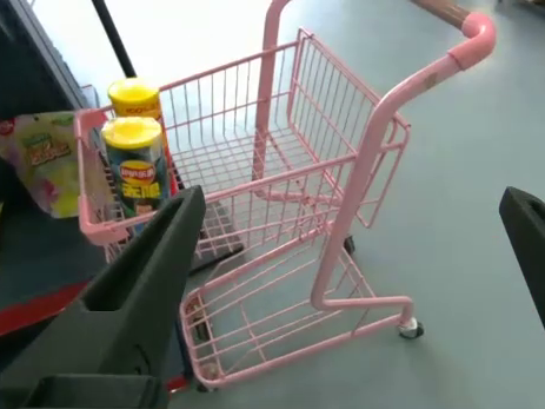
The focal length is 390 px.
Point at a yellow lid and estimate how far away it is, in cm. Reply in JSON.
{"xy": [132, 131], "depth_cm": 48.1}
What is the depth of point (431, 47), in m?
2.465
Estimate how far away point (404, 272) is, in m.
1.329
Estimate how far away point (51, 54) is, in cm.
75.2
